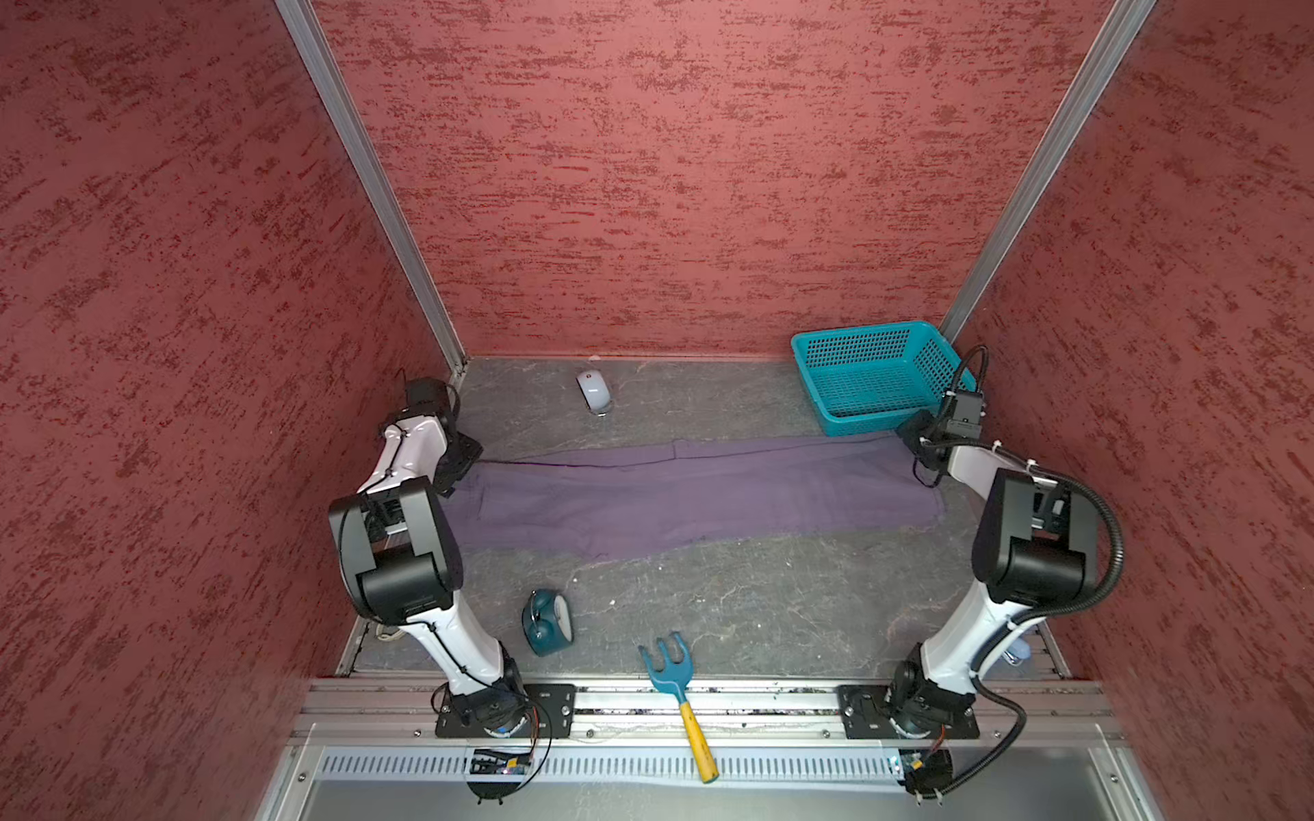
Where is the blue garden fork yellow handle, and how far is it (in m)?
(675, 678), 0.766 m
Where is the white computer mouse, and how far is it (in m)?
(591, 382), 1.076 m
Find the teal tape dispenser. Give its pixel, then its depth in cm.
(548, 626), 76.4 cm
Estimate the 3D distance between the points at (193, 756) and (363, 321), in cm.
65.0
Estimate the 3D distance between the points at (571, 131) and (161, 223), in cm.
56.1
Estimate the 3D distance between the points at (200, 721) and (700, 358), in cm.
104.8
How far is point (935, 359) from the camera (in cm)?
115.4
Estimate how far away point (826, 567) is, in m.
0.911
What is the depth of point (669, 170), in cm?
89.9
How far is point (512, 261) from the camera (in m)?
1.058
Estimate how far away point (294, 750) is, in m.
0.725
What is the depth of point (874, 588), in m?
0.883
